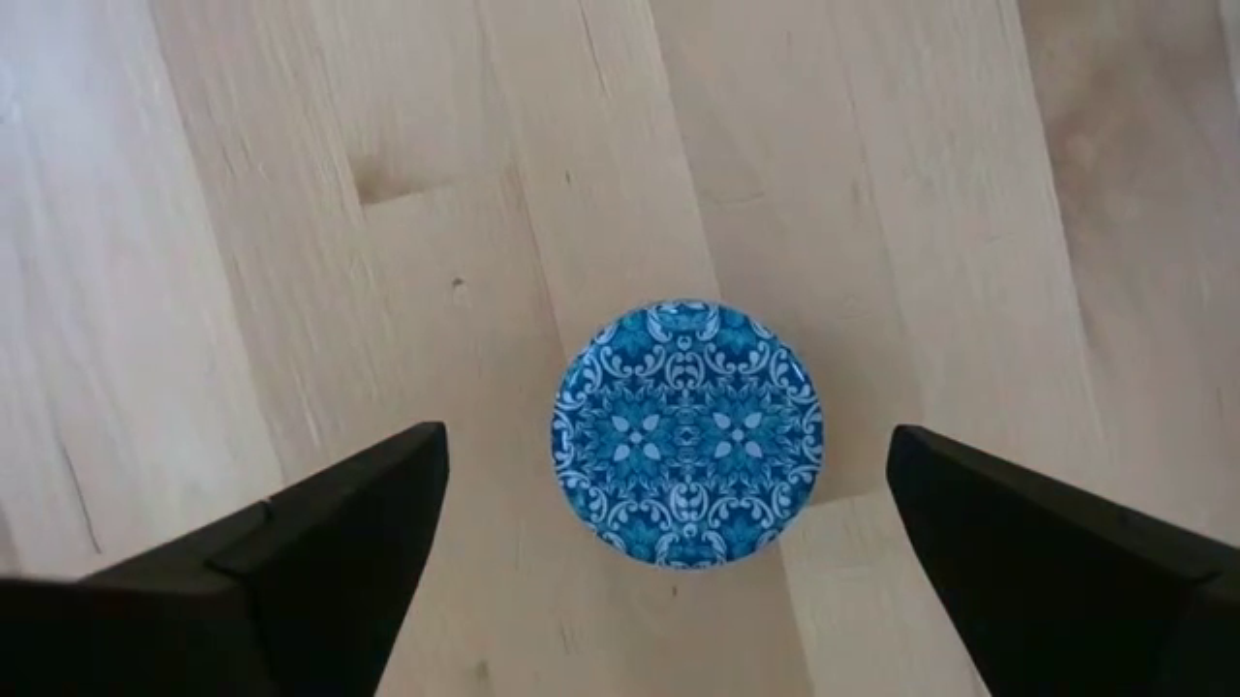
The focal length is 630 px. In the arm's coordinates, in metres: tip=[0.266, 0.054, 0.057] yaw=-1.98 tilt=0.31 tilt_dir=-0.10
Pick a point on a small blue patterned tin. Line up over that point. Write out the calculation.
Small blue patterned tin: pixel (686, 423)
Going straight down, the gripper lands at: (680, 423)
Error right in the image: about 0.002 m
Error up in the image: about 0.001 m
Image right, in the arm's axes = (cos(yaw), sin(yaw)) = (cos(-1.98), sin(-1.98)) = (-0.398, -0.917)
Image up, in the arm's axes = (-sin(yaw), cos(yaw)) = (0.917, -0.398)
Move = error right * image right + error up * image up = 0.002 * (-0.398, -0.917) + 0.001 * (0.917, -0.398) = (0.000, -0.002) m
Goal = tip + move = (0.266, 0.054) + (0.000, -0.002) = (0.266, 0.052) m
Distance to move = sqrt(0.000^2 + (-0.002)^2) = 0.002 m
Lined up before the move (within 0.02 m)? 0.002 < 0.02, so yes
